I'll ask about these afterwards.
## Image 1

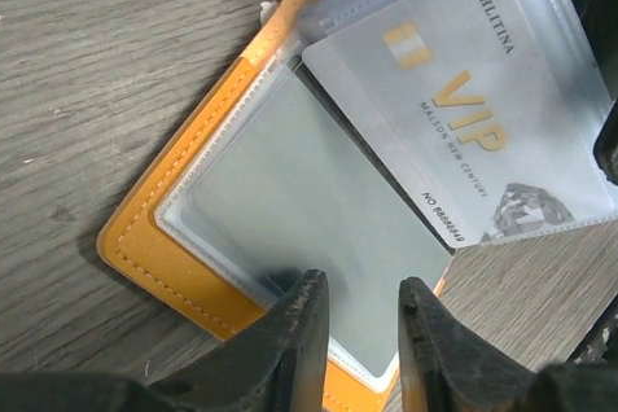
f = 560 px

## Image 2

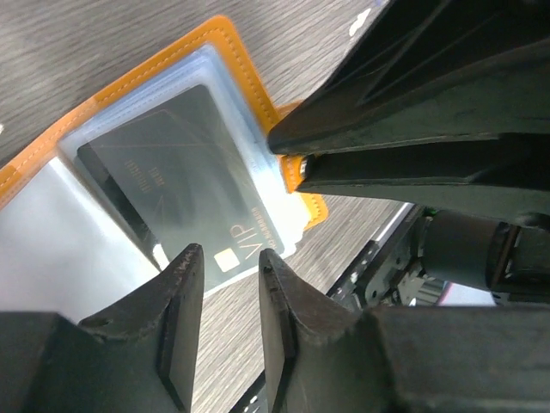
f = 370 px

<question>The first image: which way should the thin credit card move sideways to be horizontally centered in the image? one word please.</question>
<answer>left</answer>
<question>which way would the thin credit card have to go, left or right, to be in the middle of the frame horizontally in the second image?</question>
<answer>right</answer>
